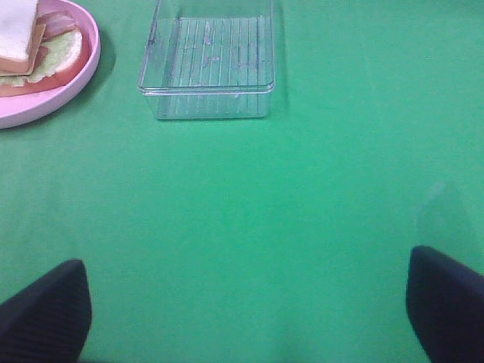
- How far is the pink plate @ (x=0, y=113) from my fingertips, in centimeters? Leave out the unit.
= 42.6
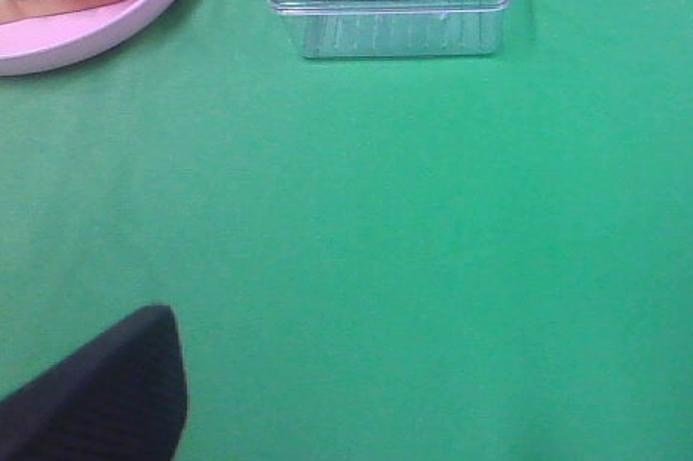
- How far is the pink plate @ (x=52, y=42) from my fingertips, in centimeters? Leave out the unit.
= 41.8
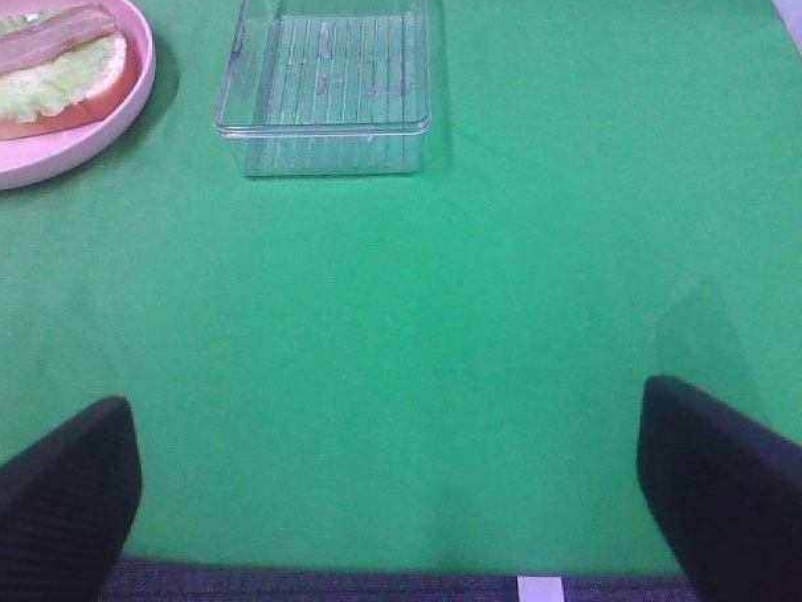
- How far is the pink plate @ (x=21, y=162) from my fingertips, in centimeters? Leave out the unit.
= 42.1
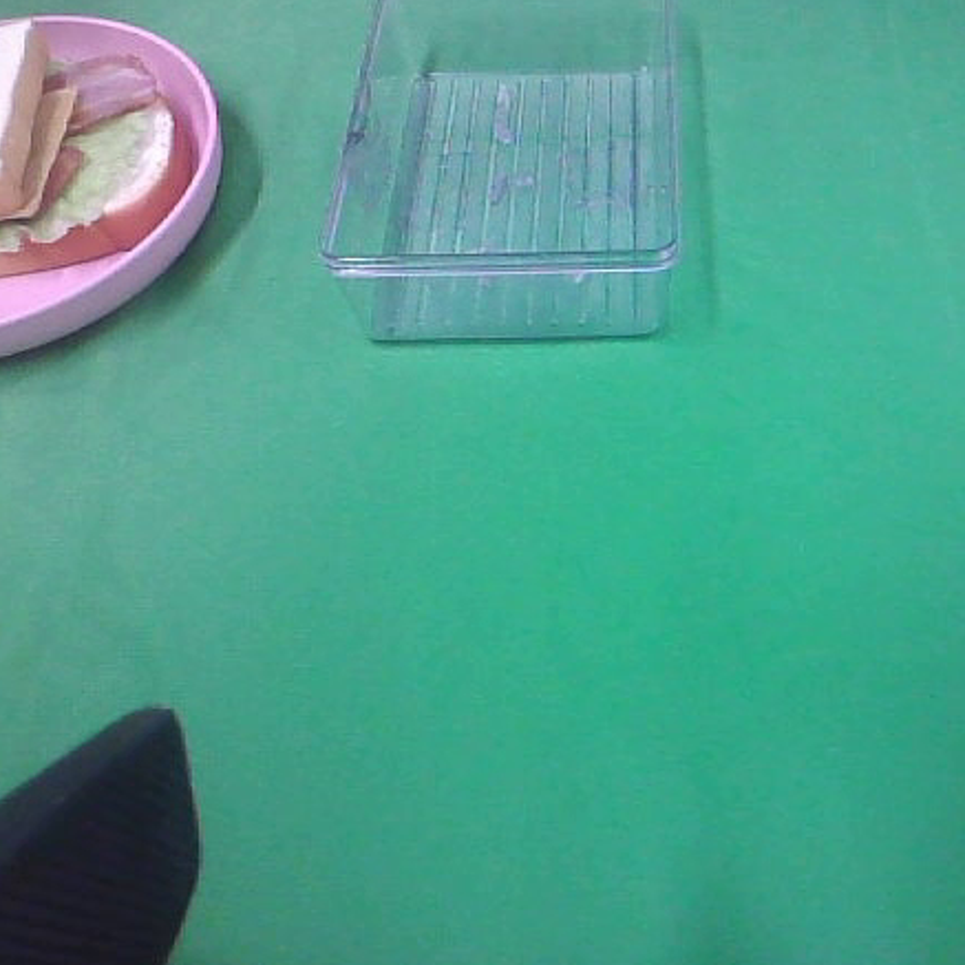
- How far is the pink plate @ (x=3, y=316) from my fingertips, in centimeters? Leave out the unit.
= 37.9
